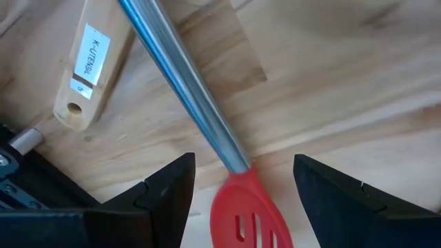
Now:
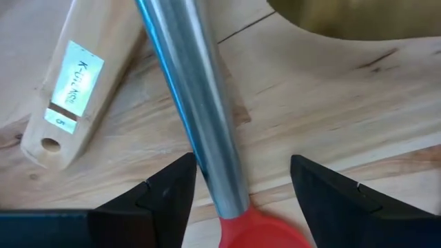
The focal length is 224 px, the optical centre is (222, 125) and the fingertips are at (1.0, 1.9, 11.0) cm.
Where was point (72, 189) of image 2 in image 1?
[117, 149]
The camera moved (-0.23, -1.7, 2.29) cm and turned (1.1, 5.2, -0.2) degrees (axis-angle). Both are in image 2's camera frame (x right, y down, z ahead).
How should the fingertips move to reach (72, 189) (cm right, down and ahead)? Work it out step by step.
Match in image 1: (117, 149)
Lens distortion: small
With the camera's turn undone = (117, 149) rotated by (-1.1, -5.2, 0.2) degrees = (91, 154)
Shift in y = 154 - 189 = -35 px
Pixels from centre = 154 - 125 = 29 px
Depth = (focal length * move down - pixels from centre * move ahead) / shift = (224 * (-1.7) - 29 * 2.29) / (-35) = (-380.8 - 66.41) / (-35) = -447.21 / (-35) = 12.8 cm
Right of the camera = (x - centre x) * depth / focal length = (72 - 222) * 12.8 / 224 = -8.6 cm
Down from the camera = (y - centre y) * depth / focal length = (189 - 125) * 12.8 / 224 = 3.7 cm
Offset = (right, down, depth) - fingertips = (-8.6, 3.7, 12.8) - (1.0, 1.9, 11.0) = (-9.6, 1.8, 1.8) cm
Between the fingers? no
